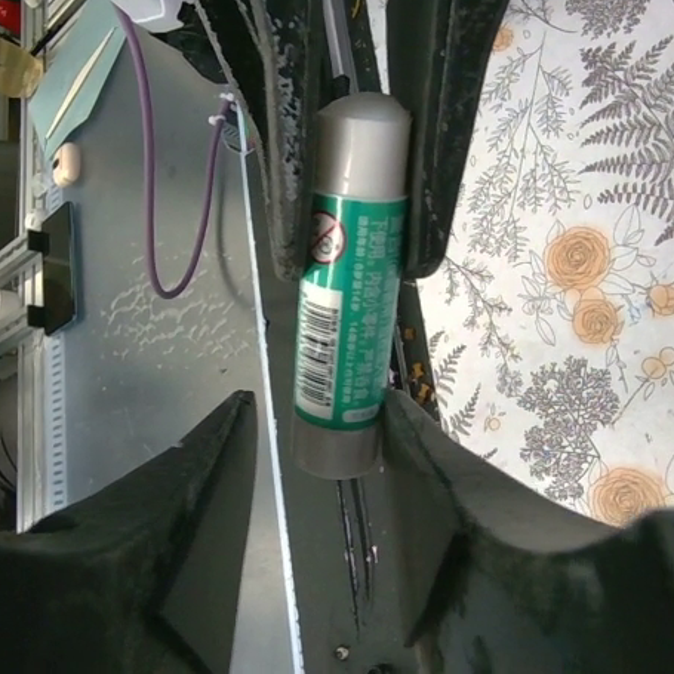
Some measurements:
Set the gripper width for the glue stick: how wide is it? Give it in cm.
around 1.8 centimeters
how long is the glue stick actually, not in the image
Give it in cm.
around 7.5 centimeters
How far away does the glue stick sit from the point where this was shot? Give it in cm.
around 11.9 centimeters
